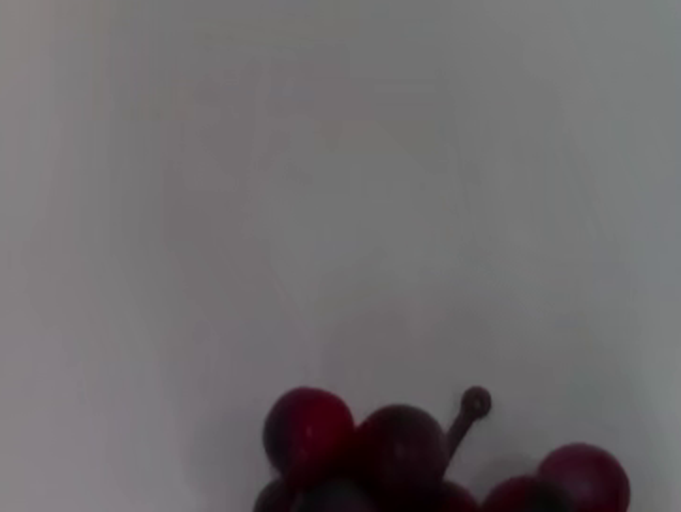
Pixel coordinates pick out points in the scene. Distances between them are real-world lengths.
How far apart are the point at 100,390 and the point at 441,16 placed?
0.115m

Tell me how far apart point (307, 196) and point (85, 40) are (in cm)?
6.5

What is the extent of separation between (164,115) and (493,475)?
108mm

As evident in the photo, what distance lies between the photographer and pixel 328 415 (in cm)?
21.9

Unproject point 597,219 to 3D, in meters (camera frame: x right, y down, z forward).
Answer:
(0.056, -0.008, 0.253)

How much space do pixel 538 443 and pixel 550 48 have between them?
0.089m

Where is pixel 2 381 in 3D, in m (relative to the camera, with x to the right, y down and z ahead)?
(-0.073, 0.027, 0.248)

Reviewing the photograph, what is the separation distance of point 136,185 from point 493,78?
0.279ft

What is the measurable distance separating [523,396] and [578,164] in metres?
0.053

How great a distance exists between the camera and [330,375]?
0.247 metres

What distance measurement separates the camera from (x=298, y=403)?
220 mm

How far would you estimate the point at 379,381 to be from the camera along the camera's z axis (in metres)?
0.246

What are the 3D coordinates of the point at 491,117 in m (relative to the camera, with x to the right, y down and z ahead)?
(0.034, -0.031, 0.259)

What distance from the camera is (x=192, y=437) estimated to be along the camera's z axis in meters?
0.244

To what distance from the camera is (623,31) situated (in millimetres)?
263

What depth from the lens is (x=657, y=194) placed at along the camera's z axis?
0.833ft

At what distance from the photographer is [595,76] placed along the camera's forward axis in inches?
10.27

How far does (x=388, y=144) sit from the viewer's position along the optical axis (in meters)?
0.258
